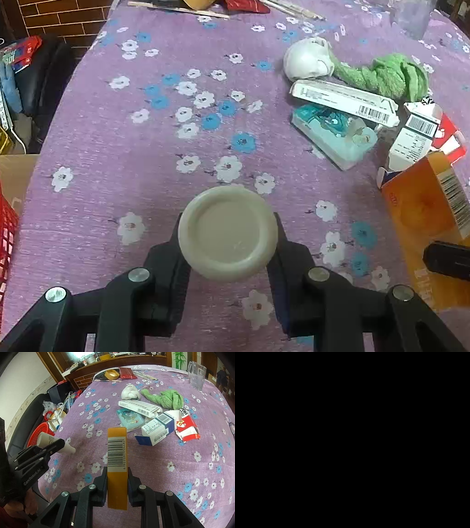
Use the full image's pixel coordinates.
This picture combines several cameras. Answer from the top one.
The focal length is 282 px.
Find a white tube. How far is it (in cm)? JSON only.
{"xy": [228, 239], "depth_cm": 7.7}
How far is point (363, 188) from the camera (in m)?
0.24
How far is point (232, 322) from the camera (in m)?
0.16
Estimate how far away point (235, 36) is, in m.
0.39
